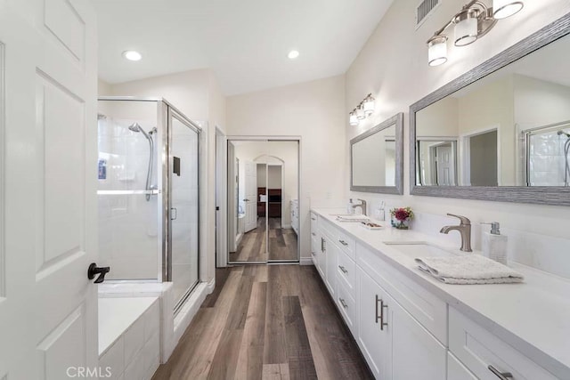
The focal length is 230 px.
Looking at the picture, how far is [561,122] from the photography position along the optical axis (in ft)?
3.04

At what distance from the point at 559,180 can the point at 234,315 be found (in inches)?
96.2

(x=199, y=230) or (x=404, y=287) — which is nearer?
(x=404, y=287)

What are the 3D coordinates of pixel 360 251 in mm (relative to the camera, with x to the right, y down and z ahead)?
(540, 441, 1652)

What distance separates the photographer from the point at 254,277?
321 centimetres

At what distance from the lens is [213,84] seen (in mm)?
2844

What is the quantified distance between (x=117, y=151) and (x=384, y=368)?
10.2 ft

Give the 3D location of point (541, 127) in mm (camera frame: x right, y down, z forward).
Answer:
(1102, -267, 987)

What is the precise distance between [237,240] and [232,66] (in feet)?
9.27

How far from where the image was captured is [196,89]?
2.63m

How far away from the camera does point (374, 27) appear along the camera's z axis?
102 inches

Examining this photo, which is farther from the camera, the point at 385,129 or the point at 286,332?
the point at 385,129

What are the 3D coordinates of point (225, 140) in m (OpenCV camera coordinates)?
(-0.91, -0.77, 3.54)

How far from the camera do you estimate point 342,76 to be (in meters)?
3.64

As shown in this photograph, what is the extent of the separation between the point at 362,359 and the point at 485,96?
187cm

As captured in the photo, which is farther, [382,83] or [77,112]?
[382,83]

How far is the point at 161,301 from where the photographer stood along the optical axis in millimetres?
1702

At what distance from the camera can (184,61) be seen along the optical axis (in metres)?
2.44

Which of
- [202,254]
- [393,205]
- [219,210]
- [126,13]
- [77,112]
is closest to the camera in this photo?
[77,112]

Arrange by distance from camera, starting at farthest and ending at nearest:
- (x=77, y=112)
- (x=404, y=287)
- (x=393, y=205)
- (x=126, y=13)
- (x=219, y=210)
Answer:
(x=219, y=210)
(x=393, y=205)
(x=126, y=13)
(x=404, y=287)
(x=77, y=112)

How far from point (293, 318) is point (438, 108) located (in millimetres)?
2142

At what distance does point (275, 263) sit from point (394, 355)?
2686 mm

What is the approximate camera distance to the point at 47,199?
0.72 m
